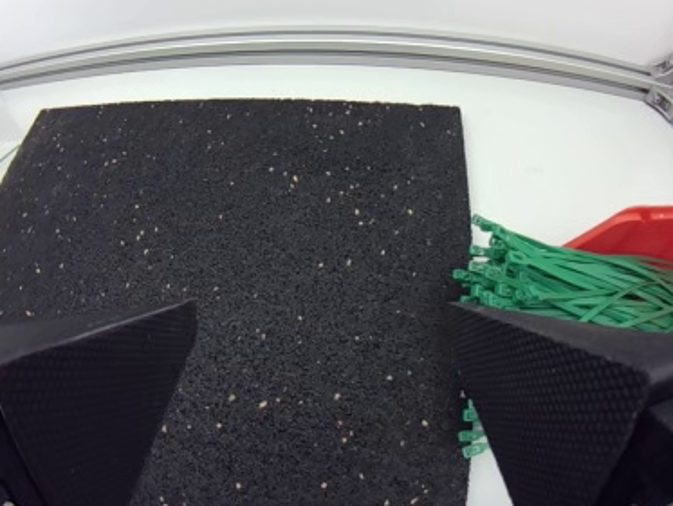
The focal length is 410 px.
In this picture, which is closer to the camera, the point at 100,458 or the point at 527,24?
the point at 100,458

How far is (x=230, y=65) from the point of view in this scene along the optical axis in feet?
1.651

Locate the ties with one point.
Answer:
(571, 279)

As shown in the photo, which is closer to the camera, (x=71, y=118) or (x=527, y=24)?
(x=527, y=24)

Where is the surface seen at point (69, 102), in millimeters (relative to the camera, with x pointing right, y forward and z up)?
(-410, 500, 219)

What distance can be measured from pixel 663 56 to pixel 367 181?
50.9 centimetres

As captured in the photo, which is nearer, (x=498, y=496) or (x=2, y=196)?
(x=498, y=496)

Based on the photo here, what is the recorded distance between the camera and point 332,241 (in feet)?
1.213

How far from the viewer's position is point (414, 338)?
32.8 centimetres

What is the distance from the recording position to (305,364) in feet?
1.063

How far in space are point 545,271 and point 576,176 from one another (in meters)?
0.212

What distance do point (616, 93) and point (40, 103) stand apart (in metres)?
0.892

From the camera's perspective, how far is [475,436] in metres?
0.264

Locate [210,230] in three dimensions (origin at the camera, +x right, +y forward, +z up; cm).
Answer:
(-12.1, 38.0, 2.0)

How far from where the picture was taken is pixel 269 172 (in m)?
0.406

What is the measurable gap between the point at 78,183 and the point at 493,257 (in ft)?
1.471

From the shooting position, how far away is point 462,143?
1.347ft

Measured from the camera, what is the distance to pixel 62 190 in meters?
0.413
